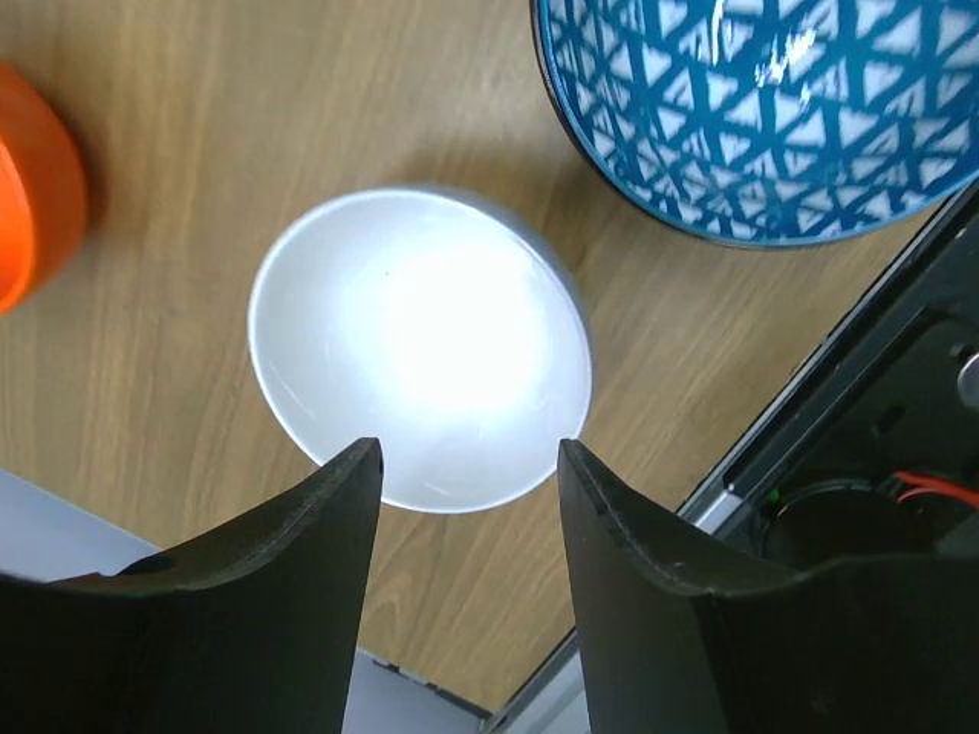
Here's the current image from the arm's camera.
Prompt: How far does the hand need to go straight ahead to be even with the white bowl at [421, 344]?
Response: 9.3 cm ahead.

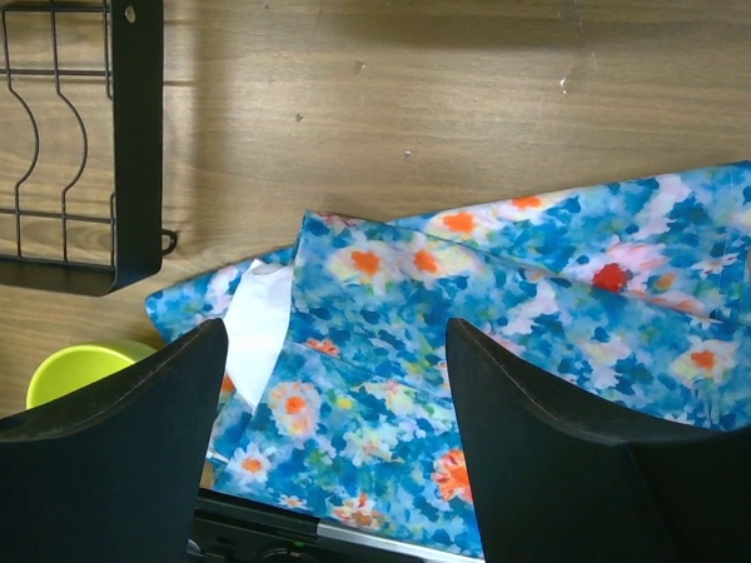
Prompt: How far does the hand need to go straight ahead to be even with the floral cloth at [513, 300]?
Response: 8.9 cm ahead.

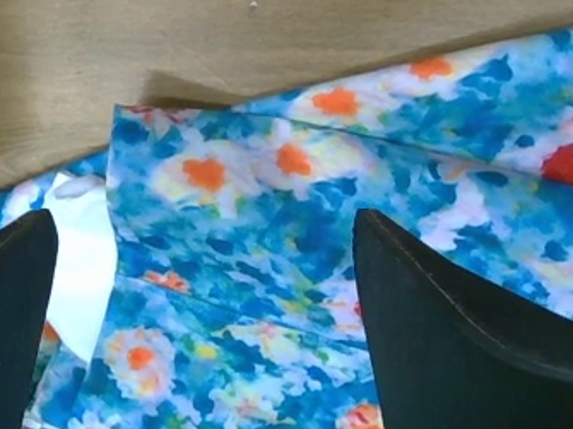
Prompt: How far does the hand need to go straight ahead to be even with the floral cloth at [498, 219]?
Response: 6.4 cm ahead.

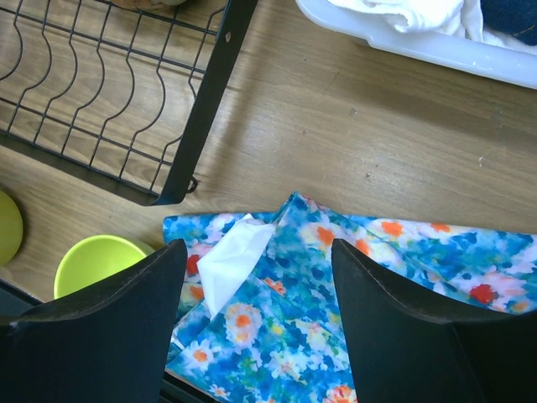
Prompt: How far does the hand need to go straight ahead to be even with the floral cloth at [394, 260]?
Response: 6.3 cm ahead.

